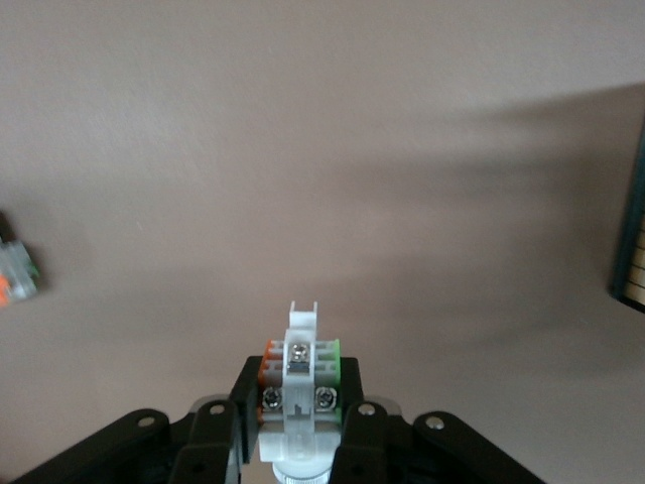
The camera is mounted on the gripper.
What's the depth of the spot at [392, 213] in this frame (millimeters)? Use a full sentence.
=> In this image, the depth of the spot at [392, 213] is roughly 276 millimeters.
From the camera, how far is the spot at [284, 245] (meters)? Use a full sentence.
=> The spot at [284, 245] appears at a camera distance of 0.278 meters.
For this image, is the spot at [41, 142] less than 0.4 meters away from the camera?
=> yes
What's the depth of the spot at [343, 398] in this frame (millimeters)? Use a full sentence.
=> The distance between the lens and the spot at [343, 398] is 128 millimeters.
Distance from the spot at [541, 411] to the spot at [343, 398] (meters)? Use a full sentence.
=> The 3D distance between the spot at [343, 398] and the spot at [541, 411] comes to 0.273 meters.
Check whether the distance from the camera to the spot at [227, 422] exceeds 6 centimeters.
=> yes
